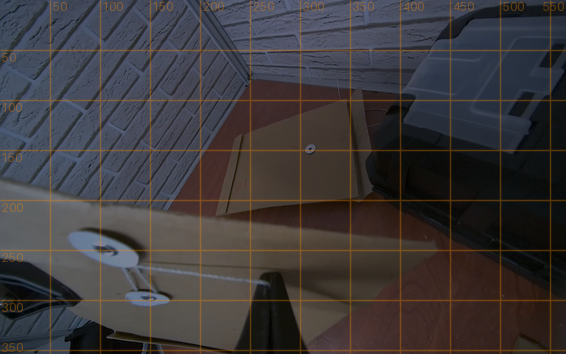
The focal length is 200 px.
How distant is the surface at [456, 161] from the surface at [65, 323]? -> 102.6 cm
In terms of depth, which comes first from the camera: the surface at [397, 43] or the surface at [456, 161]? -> the surface at [456, 161]
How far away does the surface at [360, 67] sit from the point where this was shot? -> 45.1 cm
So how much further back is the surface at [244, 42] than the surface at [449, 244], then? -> 34.9 cm
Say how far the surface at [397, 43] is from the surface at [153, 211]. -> 45.9 cm
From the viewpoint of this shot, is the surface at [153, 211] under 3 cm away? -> no
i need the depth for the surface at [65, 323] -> 62.1 cm
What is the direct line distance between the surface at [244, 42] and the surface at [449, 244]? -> 67.9 cm
